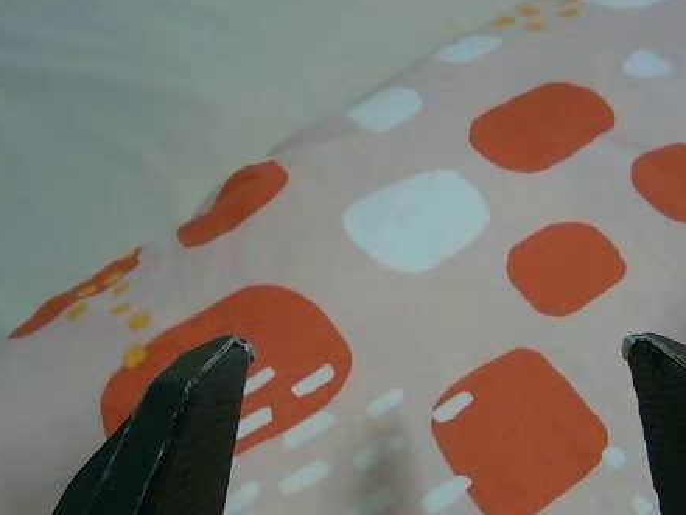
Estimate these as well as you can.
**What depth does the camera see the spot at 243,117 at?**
Around 515 mm.

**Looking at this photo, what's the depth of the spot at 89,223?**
Around 473 mm.

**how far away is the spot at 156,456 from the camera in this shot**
Around 74 mm.

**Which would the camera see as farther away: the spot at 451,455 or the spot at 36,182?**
The spot at 36,182.

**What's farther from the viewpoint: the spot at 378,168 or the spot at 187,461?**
The spot at 378,168.

